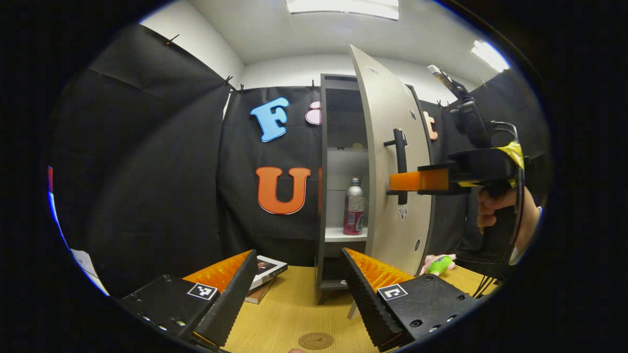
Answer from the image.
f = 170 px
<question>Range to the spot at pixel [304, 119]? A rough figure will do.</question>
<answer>99 cm.</answer>
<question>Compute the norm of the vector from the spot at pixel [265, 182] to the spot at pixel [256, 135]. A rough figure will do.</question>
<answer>34 cm.</answer>
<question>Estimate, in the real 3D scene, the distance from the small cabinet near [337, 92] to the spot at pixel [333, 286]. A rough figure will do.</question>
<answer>78 cm.</answer>
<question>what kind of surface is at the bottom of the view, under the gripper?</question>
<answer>it's a light wood-coloured tabletop.</answer>
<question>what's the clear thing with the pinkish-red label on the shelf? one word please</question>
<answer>bottle</answer>
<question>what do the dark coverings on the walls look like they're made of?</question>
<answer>black fabric</answer>
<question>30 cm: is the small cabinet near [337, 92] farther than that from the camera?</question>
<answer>Yes.</answer>
